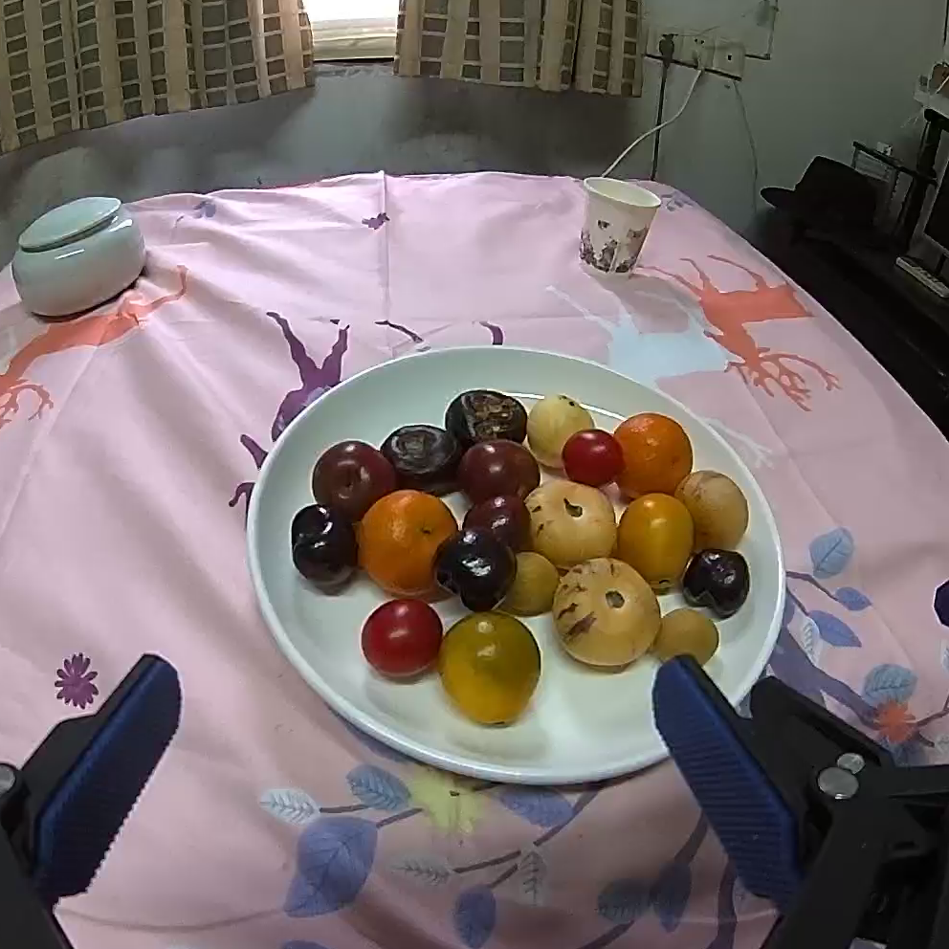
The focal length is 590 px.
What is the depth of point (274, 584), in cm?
23.8
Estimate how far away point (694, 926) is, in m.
0.158
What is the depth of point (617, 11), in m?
0.745
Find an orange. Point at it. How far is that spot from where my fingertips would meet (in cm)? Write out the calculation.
Where the fingertips would meet: at (413, 644), depth ~ 13.1 cm
Orange: at (406, 524), depth ~ 24.1 cm
Ahead = object depth - fingertip depth = 24.1 - 13.1 = 11.0 cm
Right of the fingertips ~ -0.3 cm
Down from the fingertips ~ -2.1 cm
Total distance = sqrt(ahead**2 + right**2 + down**2) = sqrt(11.0**2 + (-0.3)**2 + (-2.1)**2) = 11.2 cm
